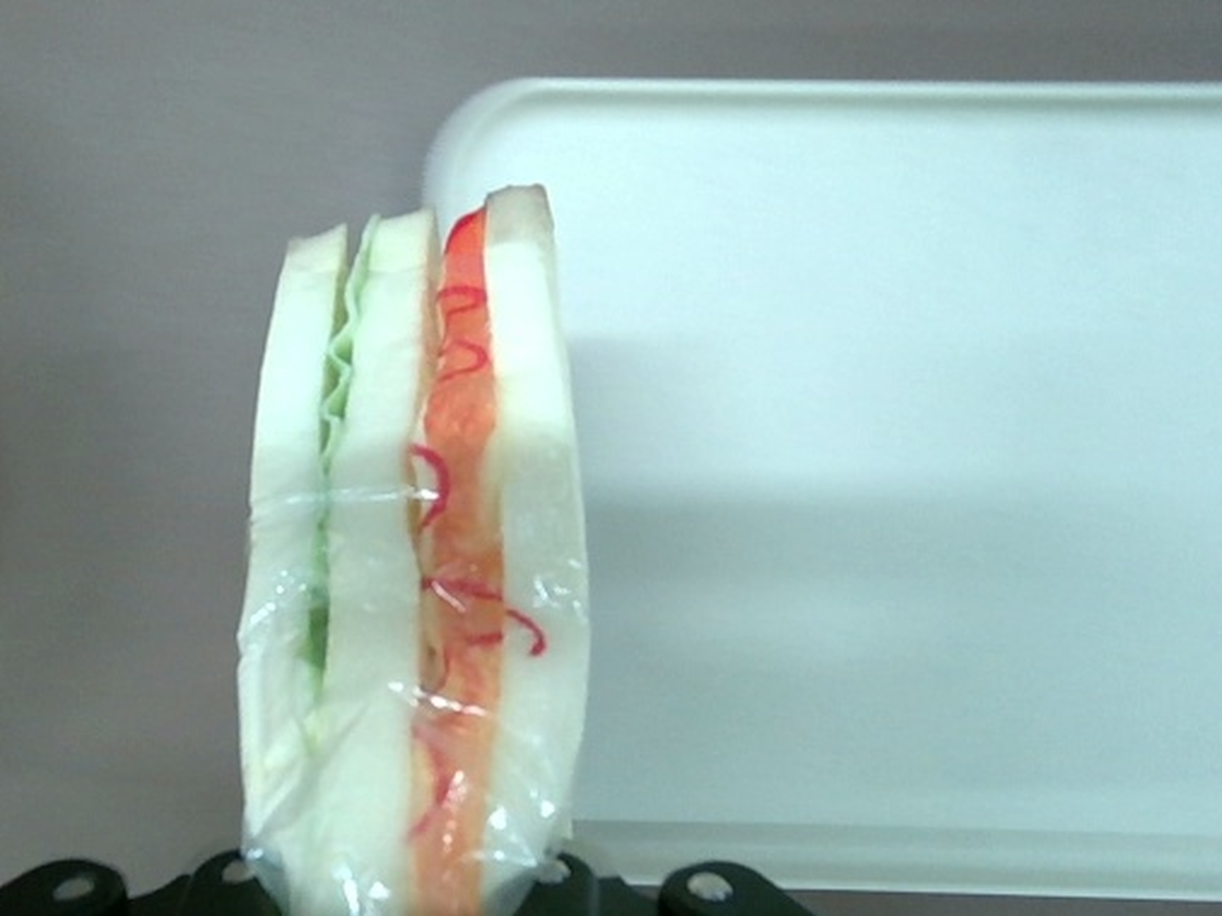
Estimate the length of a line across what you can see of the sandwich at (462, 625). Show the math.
Physical size ≈ 4.6 cm
Edges: (242, 625), (586, 625)
Size in the image = 586 − 242 = 344 px
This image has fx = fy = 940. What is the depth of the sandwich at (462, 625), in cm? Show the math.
Depth = focal length × physical size ÷ size in the image = 940 × 4.6 ÷ 344 = 12.6 cm
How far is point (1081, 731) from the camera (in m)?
0.319
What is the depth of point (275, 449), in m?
0.134
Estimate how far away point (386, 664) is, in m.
0.117
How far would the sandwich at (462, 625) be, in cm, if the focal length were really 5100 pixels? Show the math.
Depth = focal length × physical size ÷ size in the image = 5100 × 4.6 ÷ 344 = 68.2 cm
